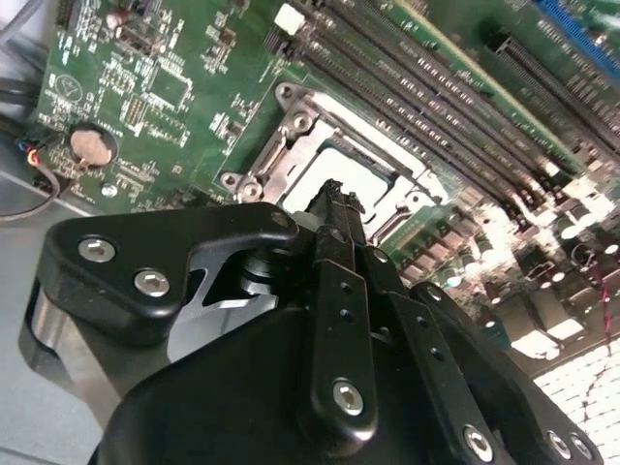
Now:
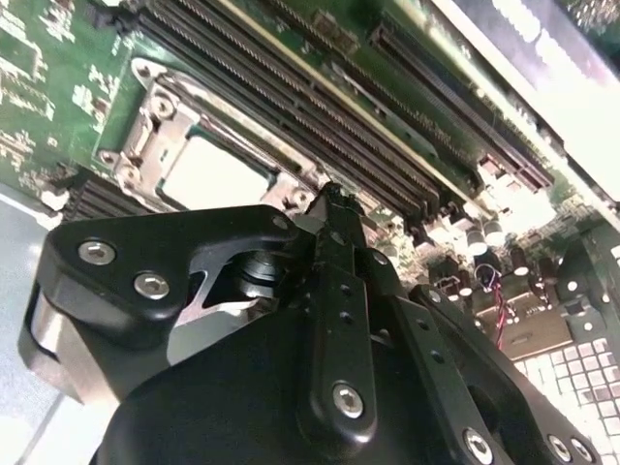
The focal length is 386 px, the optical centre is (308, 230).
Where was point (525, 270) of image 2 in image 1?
[615, 248]
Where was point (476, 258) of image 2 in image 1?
[567, 241]
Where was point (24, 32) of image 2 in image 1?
[182, 69]
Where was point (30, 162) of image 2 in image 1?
[148, 191]
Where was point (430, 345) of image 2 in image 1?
on the gripper
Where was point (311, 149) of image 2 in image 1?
[427, 152]
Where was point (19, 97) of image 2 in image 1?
[158, 128]
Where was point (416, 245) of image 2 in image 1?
[523, 231]
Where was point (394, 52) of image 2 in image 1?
[518, 58]
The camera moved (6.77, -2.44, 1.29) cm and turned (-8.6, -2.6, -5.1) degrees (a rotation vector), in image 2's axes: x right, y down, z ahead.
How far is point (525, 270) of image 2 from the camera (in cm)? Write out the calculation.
Same point in image 1: (615, 248)
Lens distortion: small
Without the rotation = (615, 248) rotated by (8.6, 2.6, 5.1) degrees = (644, 219)
Parallax in x = 644 - 525 = 119 px
Pixels from centre = 644 - 308 = 336 px
Depth = (focal length * move right - pixels from centre * move ahead) / parallax = (386 * 6.77 - 336 * 1.29) / 119 = (2613.22 - 433.44) / 119 = 2179.78 / 119 = 18.3 cm
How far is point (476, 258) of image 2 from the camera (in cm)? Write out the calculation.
Same point in image 1: (567, 241)
Lens distortion: small
Without the rotation = (567, 241) rotated by (8.6, 2.6, 5.1) degrees = (594, 207)
Parallax in x = 594 - 476 = 118 px
Pixels from centre = 594 - 308 = 286 px
Depth = (focal length * move right - pixels from centre * move ahead) / parallax = (386 * 6.77 - 286 * 1.29) / 118 = (2613.22 - 368.94) / 118 = 2244.28 / 118 = 19.0 cm
